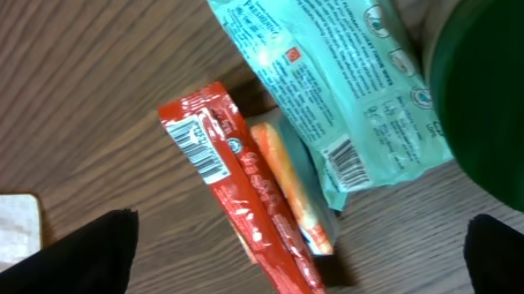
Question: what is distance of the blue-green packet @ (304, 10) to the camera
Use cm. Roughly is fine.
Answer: Roughly 15cm.

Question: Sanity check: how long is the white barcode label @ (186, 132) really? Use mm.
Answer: 32mm, roughly.

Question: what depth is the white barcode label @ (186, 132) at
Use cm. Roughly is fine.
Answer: The white barcode label @ (186, 132) sits about 17cm away.

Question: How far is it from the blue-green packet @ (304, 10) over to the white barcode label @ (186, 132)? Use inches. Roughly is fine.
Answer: 3in

